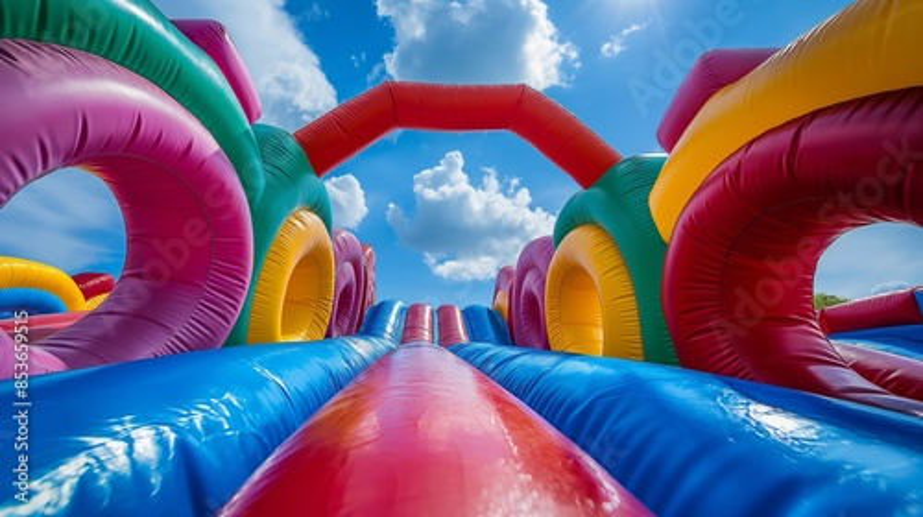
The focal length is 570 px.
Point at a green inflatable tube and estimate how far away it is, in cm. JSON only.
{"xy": [279, 204], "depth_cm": 400.7}
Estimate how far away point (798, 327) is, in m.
2.949
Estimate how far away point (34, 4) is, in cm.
220.6
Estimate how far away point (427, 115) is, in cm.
535.4
